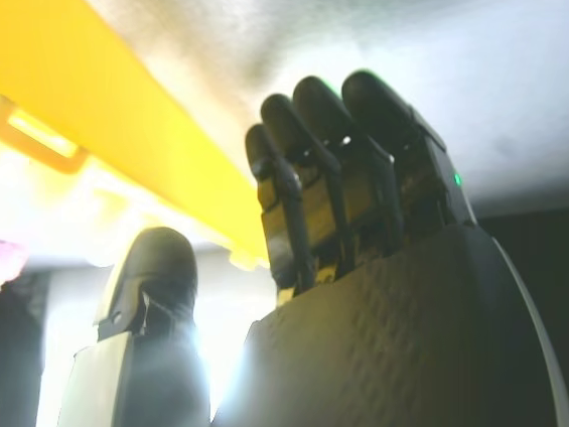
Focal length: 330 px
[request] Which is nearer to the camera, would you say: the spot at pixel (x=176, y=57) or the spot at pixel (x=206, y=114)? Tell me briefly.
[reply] The spot at pixel (x=176, y=57).
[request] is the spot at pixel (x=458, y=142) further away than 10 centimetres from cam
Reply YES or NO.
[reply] YES.
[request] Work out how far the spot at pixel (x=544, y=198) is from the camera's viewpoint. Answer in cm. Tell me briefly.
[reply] 33.5 centimetres, roughly.
